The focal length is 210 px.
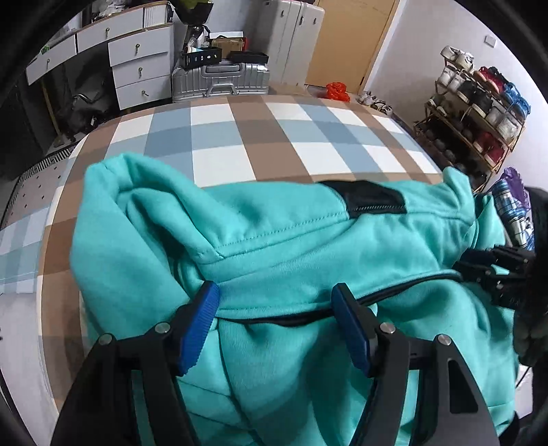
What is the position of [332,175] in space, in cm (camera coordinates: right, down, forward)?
(6.5, -6.4, 22.0)

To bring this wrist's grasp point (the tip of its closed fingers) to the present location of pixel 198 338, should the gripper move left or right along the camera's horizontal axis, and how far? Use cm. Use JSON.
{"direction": "left", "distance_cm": 3.1}

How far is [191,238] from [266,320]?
0.058m

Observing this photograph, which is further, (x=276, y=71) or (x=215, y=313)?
(x=276, y=71)

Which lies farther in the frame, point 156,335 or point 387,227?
point 387,227

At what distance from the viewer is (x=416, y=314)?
105mm

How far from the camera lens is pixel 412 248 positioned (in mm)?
125

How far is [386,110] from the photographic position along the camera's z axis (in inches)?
44.51

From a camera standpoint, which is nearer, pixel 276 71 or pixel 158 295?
pixel 158 295

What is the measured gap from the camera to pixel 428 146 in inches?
38.23

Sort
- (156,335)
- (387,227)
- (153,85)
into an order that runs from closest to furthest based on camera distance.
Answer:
(156,335) → (387,227) → (153,85)

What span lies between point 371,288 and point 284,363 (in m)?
0.066

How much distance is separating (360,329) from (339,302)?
0.025 m

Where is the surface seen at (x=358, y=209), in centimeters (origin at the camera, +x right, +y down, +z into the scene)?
(5.6, -1.6, 13.2)

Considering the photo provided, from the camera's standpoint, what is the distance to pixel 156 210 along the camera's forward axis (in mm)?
108

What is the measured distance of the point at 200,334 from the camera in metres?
0.079

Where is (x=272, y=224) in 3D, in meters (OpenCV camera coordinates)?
(-0.001, -0.005, 0.116)

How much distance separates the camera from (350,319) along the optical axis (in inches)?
3.16

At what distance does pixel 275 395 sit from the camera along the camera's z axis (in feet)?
0.263

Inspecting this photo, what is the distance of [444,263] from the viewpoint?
0.444ft

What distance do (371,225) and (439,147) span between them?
132.3 centimetres

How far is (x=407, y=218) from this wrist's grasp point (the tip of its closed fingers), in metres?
0.110

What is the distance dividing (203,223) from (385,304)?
4.70 inches

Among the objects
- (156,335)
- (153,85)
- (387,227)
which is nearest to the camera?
(156,335)

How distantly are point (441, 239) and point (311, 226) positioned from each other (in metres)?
0.119

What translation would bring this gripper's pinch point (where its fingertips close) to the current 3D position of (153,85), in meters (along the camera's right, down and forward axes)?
(-0.665, -0.851, 0.682)

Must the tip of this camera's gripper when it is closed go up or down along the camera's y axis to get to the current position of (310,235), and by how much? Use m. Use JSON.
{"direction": "up", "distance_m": 0.033}
